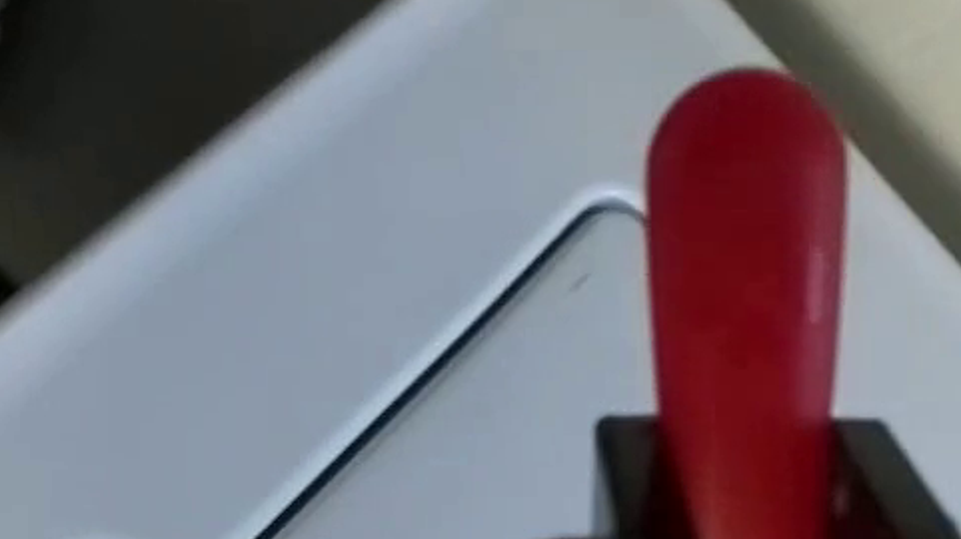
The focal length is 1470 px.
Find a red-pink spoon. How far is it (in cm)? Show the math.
Position in the image: (748, 140)
Endpoints: (659, 391), (830, 399)
Span in the image = √((830 − 659)² + (399 − 391)²) = 171 px
Actual span ≈ 1.9 cm
Depth = focal length × actual span ÷ span in the image = 1470 × 1.9 ÷ 171 = 16.3 cm
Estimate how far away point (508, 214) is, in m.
0.414
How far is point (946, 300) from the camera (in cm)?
48.0
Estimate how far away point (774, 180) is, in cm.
15.2
